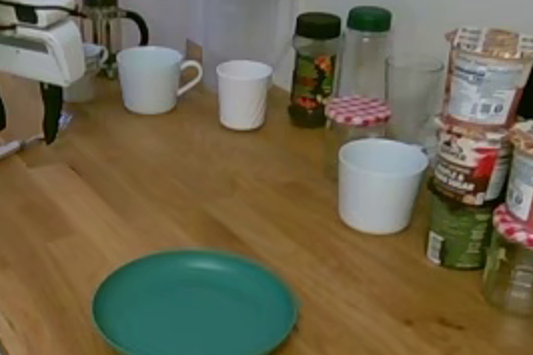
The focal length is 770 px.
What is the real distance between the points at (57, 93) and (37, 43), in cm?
7.6
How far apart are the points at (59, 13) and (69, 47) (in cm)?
4.1
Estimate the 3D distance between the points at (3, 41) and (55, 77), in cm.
8.5
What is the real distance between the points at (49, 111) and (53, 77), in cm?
5.9
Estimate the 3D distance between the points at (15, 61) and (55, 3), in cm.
10.1
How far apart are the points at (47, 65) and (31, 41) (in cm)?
3.4
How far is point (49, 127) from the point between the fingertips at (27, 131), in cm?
5.7
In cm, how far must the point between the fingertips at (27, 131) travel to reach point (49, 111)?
7.4
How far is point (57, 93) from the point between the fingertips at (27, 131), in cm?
9.2
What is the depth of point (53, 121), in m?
1.02
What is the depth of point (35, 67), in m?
0.97
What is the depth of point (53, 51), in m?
0.93
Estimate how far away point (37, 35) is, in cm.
92.2
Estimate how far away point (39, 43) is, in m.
0.94
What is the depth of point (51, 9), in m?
0.91
